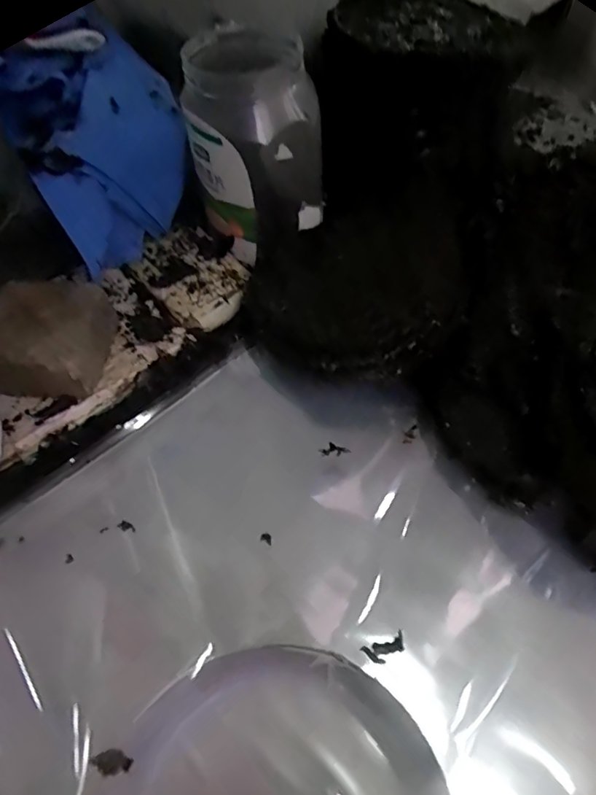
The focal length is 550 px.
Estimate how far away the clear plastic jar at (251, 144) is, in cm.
55.5
